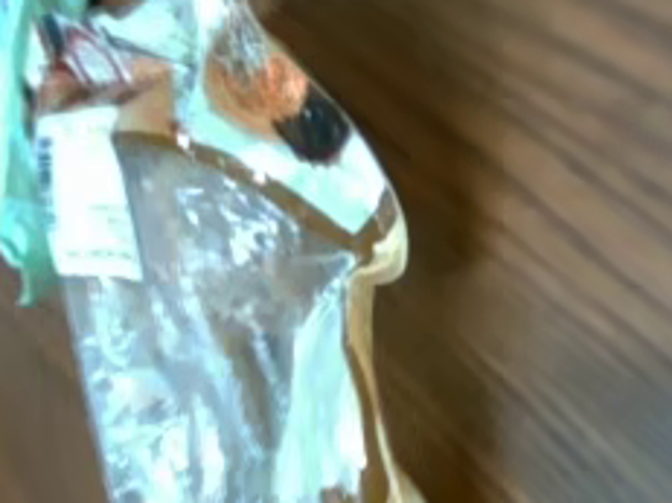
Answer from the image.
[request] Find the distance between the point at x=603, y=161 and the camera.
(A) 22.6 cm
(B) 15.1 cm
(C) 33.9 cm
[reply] B
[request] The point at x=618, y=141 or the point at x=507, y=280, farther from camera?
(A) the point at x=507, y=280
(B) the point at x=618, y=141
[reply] A
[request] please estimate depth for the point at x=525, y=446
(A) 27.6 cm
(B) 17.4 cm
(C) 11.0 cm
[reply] B
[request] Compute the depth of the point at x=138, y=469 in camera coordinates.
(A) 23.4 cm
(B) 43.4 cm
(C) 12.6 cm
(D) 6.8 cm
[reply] A
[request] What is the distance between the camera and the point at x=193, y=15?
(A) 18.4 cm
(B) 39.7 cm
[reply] A
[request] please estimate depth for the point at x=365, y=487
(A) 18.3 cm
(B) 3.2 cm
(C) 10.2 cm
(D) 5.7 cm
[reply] A
